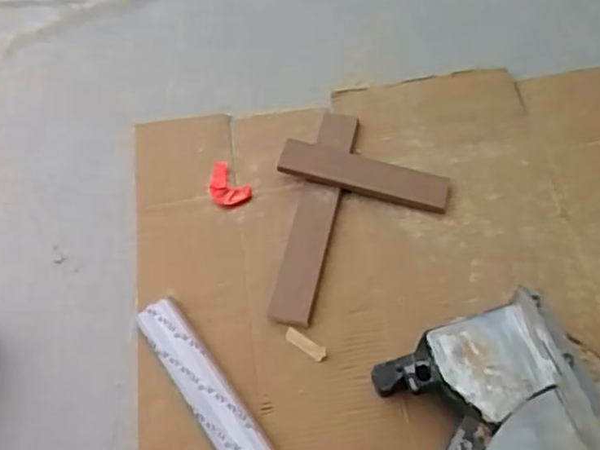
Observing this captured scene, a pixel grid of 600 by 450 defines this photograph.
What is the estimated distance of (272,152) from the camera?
0.829 m

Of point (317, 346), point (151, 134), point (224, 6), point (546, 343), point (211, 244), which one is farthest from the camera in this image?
point (224, 6)

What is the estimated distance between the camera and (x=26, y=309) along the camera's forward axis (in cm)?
75.3

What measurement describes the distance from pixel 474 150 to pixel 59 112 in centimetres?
58.1

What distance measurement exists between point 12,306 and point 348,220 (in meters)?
0.410

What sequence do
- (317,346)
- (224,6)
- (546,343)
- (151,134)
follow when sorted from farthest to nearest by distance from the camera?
(224,6)
(151,134)
(317,346)
(546,343)

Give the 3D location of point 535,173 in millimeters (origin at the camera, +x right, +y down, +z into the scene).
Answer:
(293, -65, 788)

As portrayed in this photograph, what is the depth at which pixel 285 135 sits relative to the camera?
842mm

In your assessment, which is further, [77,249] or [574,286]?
[77,249]

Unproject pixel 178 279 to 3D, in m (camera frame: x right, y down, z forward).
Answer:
(-0.143, 0.063, 0.749)

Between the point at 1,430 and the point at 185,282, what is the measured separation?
0.804 ft

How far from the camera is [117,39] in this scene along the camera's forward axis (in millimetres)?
980

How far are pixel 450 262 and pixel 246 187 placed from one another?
0.889 feet

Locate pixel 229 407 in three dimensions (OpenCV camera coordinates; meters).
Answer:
(-0.073, 0.189, 0.662)

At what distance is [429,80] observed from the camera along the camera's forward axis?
2.854ft

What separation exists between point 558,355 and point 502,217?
23.2 cm

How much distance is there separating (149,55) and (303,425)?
0.607 metres

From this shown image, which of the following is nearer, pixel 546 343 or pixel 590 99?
pixel 546 343

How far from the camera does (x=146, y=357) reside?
2.331 ft

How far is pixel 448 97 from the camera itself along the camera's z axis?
2.814 feet

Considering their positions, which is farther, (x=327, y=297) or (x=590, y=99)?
(x=590, y=99)

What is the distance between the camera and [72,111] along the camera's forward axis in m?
0.915

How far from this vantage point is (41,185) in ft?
2.814
